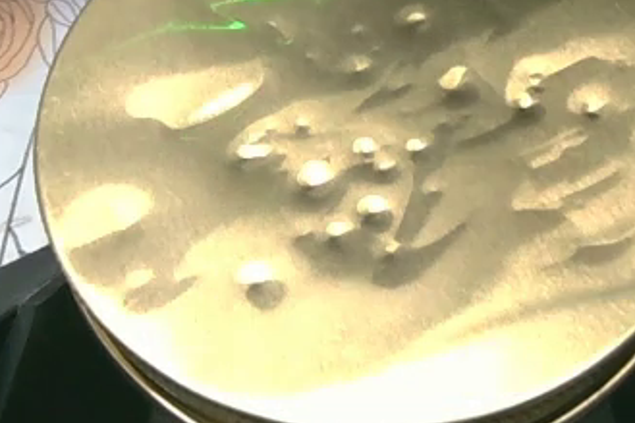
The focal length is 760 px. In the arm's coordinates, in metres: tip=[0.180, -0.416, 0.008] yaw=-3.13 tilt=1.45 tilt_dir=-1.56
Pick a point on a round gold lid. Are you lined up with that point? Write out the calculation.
Round gold lid: at (379, 153)
Going straight down, the gripper lands at: (381, 212)
Offset right in the image ≈ -0.003 m
Offset up in the image ≈ -0.024 m (measured in the arm's xy plane; from this camera angle, the point appears above the landing spot)
Image right, in the arm's axes = (cos(yaw), sin(yaw)) = (cos(-3.13), sin(-3.13)) = (-1.000, -0.012)
Image up, in the arm's axes = (-sin(yaw), cos(yaw)) = (0.012, -1.000)
Move = offset right · image right + offset up · image up = -0.003 · (-1.000, -0.012) + (-0.024) · (0.012, -1.000) = (0.003, 0.024) m
Goal = tip + move = (0.180, -0.416) + (0.003, 0.024) = (0.183, -0.392) m
Length of the move = √(0.003² + 0.024²) = 0.024 m
Lined up (within 0.02 m)? 0.024 ≥ 0.02, so no
